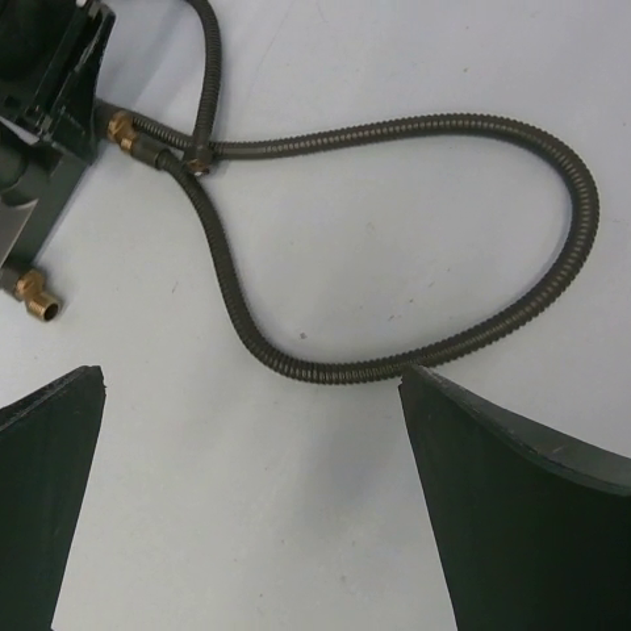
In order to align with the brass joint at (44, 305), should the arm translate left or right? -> My answer: left.
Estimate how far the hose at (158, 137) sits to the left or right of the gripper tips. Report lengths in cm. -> 7.5 cm to the left to line up with the hose at (158, 137).
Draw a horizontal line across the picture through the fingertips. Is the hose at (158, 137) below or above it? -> In the picture, the hose at (158, 137) is above the fingertips.
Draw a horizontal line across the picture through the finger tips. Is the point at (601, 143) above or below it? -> In the picture, the point at (601, 143) is above the finger tips.
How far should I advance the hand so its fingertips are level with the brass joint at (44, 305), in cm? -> 17.4 cm along the approach axis.
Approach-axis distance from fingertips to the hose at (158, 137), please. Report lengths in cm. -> The hose at (158, 137) is 28.4 cm ahead.
